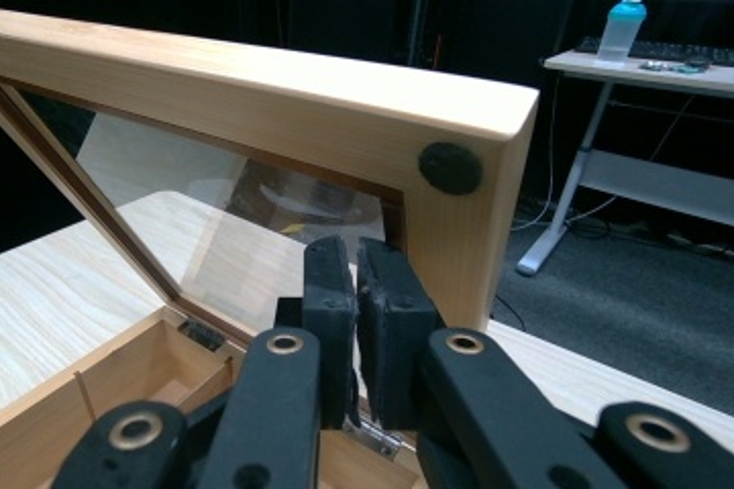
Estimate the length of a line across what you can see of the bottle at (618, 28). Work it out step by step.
Actual size ≈ 8.9 cm
Edges: (606, 23), (635, 37)
Size in the image = √((635 - 606)² + (37 - 23)²) = 32 px
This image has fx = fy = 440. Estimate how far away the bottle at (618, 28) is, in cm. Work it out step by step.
Distance = focal length · actual size / size in the image = 440 · 8.9 / 32 = 122.4 cm
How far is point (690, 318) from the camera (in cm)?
145.8
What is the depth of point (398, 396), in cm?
7.8
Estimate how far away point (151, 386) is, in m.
0.346
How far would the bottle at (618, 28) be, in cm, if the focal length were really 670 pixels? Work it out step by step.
Distance = focal length · actual size / size in the image = 670 · 8.9 / 32 = 186.3 cm
